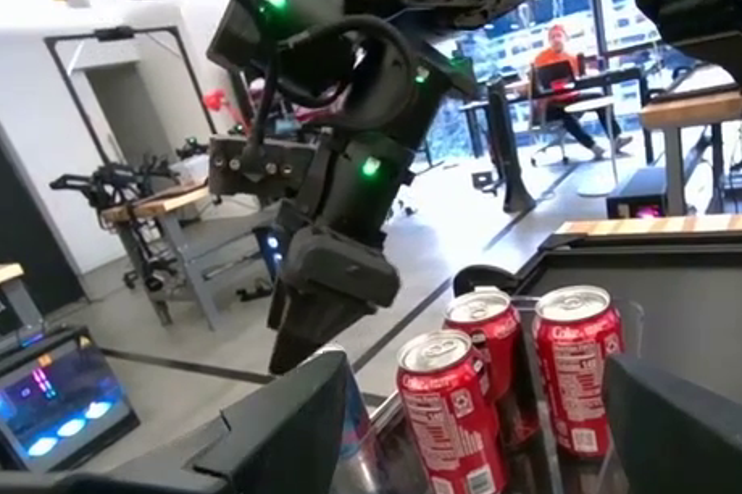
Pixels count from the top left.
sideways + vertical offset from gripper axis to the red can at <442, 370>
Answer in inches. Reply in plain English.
To center the red can at <442, 370> on the tool axis, the gripper moves 0.1 inches to the left and 4.5 inches down.
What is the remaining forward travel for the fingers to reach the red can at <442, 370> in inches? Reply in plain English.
The gripper's remaining advance to be level with the red can at <442, 370> is 8.2 inches.
